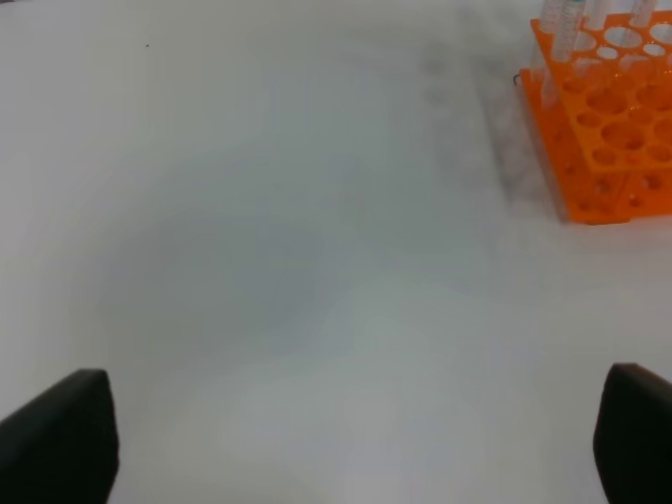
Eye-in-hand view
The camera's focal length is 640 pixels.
Please verify whether the lens is less than 50 cm from the rack at (x=610, y=116). yes
Please report the distance between the lens and pixel (x=393, y=291). approximately 34.3 cm
Pixel (x=122, y=42): how much farther than pixel (x=42, y=175)? approximately 8.8 cm
Pixel (x=224, y=392) — depth? approximately 30.5 cm
I'd like the distance from the camera to pixel (x=552, y=364). approximately 31.6 cm
distance pixel (x=487, y=459) and the rack at (x=610, y=116) approximately 20.1 cm
Say the depth of pixel (x=667, y=457). approximately 9.3 cm
